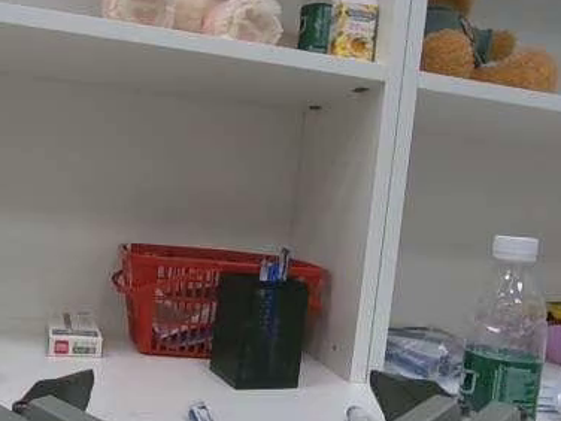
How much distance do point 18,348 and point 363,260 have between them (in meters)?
0.391

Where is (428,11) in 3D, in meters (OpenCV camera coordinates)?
(0.191, -0.260, 0.812)

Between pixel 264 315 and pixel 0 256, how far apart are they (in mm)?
396

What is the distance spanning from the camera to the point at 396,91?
65.4 cm

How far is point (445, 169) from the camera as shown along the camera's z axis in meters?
0.954

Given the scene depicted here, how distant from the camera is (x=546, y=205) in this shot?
101.5 cm

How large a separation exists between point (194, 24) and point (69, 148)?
0.246m

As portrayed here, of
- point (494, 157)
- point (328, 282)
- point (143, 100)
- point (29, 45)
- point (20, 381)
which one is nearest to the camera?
point (20, 381)

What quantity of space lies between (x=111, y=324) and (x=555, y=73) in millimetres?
650

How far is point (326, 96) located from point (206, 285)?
11.15 inches

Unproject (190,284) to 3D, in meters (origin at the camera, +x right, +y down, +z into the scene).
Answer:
(-0.101, 0.083, 0.644)

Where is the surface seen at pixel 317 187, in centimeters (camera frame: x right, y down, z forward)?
(4.7, -3.0, 80.2)

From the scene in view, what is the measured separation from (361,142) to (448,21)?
24.1 centimetres

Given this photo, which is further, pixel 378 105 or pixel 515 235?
pixel 515 235

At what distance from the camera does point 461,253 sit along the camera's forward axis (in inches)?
38.17

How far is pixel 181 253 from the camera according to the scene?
2.662ft

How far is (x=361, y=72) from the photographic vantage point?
64.0 cm

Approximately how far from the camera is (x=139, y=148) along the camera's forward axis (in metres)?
0.798

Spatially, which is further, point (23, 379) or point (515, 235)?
point (515, 235)

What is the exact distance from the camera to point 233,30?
621 millimetres

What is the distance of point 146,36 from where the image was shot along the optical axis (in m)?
0.565

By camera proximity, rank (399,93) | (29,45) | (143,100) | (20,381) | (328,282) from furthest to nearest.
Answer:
(143,100) → (328,282) → (399,93) → (29,45) → (20,381)

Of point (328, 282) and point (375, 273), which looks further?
point (328, 282)
